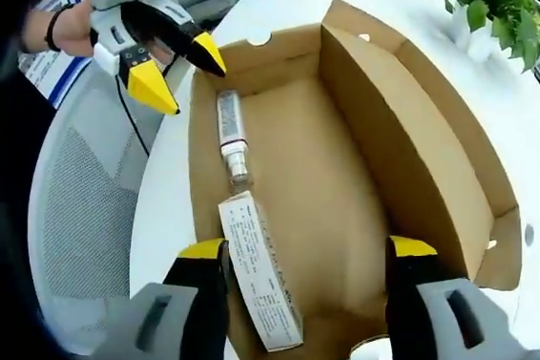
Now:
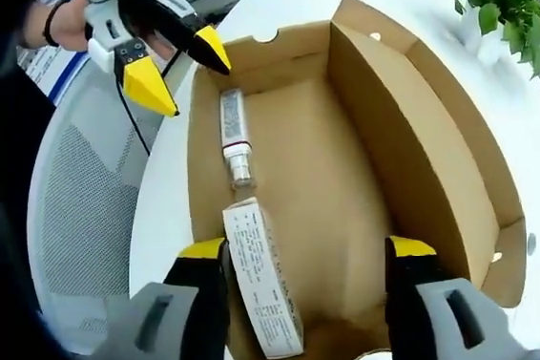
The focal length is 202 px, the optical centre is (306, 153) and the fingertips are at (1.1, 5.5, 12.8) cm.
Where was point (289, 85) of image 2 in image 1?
[283, 85]
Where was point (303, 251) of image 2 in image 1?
[300, 243]
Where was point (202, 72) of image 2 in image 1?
[200, 74]
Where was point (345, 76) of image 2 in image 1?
[336, 76]
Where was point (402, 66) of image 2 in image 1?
[390, 65]
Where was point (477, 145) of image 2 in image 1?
[467, 138]
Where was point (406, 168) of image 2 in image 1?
[398, 163]
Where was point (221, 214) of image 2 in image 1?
[217, 207]
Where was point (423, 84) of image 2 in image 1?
[412, 81]
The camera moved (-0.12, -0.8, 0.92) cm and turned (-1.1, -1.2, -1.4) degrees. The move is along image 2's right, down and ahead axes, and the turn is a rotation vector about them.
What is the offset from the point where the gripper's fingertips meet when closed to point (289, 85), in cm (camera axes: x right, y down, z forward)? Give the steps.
In image 1: (283, 85)
Lens distortion: small
With the camera's turn undone = (283, 85) rotated by (1.1, 1.2, 1.4) degrees = (289, 80)
Parallax in y = 80 - 85 = -5 px, too small to triangulate
Depth ≈ 25.8 cm
Right of the camera ≈ -2.2 cm
Down from the camera ≈ -9.0 cm
From the fingertips = (right, down, depth) - fingertips = (-2.2, -9.0, 25.8) - (1.1, 5.5, 12.8) = (-3.3, -14.5, 13.0) cm
Would closing now pinch that exact spot? no
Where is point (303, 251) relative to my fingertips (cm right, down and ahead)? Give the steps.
In image 1: (300, 243)
Lens distortion: too large to triangulate
Depth ≈ 16.9 cm
Right of the camera ≈ -0.3 cm
Down from the camera ≈ 9.0 cm
From the fingertips = (right, down, depth) - fingertips = (-0.3, 9.0, 16.9) - (1.1, 5.5, 12.8) = (-1.4, 3.5, 4.1) cm
Would closing now pinch that exact spot? no
